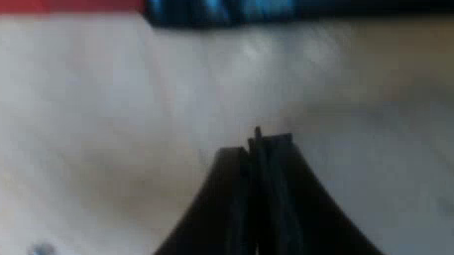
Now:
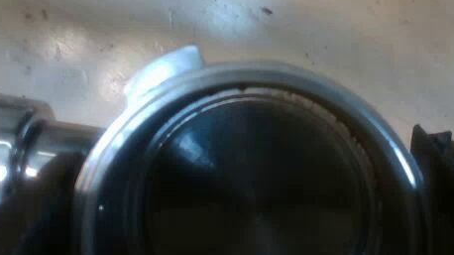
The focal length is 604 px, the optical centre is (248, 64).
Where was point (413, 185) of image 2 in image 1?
moved
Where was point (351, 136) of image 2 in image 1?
moved
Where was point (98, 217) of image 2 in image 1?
moved
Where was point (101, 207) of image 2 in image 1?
moved
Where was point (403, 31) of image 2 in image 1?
out of view
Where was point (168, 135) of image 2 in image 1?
out of view
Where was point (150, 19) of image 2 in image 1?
out of view
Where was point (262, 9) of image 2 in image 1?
out of view
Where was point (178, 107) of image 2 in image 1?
out of view
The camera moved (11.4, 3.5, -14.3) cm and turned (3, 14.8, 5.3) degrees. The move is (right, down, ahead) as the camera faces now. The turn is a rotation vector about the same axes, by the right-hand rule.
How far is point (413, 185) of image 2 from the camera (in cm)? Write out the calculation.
In image 1: it moved, so can't triangulate
Depth ≈ 9.9 cm
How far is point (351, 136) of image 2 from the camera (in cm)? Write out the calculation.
In image 1: it moved, so can't triangulate
Depth ≈ 10.7 cm
